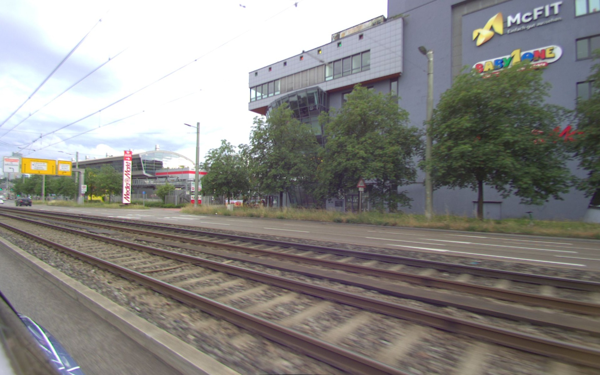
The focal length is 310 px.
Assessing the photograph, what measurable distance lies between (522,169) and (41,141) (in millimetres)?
37451

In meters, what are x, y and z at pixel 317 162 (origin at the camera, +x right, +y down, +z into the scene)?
(2.14, -2.20, 30.15)

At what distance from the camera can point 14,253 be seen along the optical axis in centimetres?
757

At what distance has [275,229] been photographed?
56.3 feet

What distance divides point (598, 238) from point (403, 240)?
8423 millimetres

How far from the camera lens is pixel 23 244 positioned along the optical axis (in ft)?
31.2

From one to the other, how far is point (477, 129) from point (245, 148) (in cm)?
2066

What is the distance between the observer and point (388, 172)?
20.8 metres

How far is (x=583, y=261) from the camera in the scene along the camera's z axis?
25.0 ft

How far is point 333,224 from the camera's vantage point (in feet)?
70.6

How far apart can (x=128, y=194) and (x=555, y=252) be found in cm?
5880

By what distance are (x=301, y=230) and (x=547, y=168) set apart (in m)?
14.0

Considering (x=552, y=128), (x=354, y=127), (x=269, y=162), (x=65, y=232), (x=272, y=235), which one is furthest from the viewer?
(x=269, y=162)

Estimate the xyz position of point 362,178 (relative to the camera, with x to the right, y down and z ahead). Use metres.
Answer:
(4.57, -0.54, 21.29)

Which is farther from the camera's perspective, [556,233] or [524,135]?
[524,135]

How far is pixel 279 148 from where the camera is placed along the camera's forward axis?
28540 millimetres

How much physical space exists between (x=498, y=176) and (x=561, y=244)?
1024 centimetres

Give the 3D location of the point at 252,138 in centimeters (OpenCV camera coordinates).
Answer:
(-425, -457, 3073)

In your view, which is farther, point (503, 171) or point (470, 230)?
point (503, 171)

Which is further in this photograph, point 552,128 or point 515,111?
point 552,128

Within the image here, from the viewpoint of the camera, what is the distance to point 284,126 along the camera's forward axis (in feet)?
97.2

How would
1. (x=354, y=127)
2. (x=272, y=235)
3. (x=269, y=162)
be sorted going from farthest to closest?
(x=269, y=162), (x=354, y=127), (x=272, y=235)

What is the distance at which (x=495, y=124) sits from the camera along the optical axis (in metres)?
16.8
